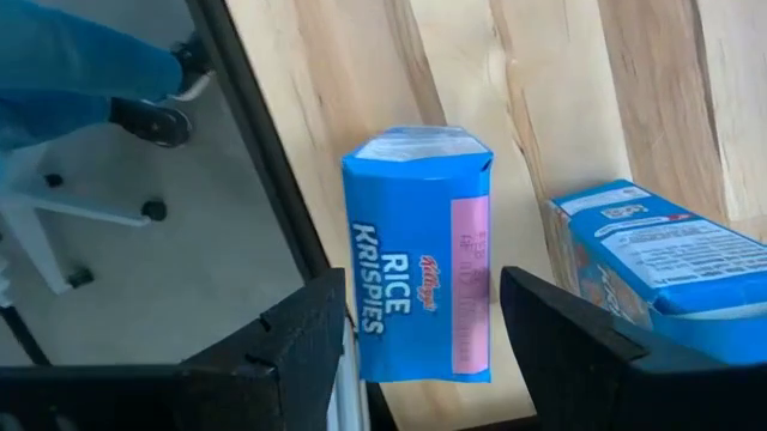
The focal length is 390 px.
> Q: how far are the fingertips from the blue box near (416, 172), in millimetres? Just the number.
31
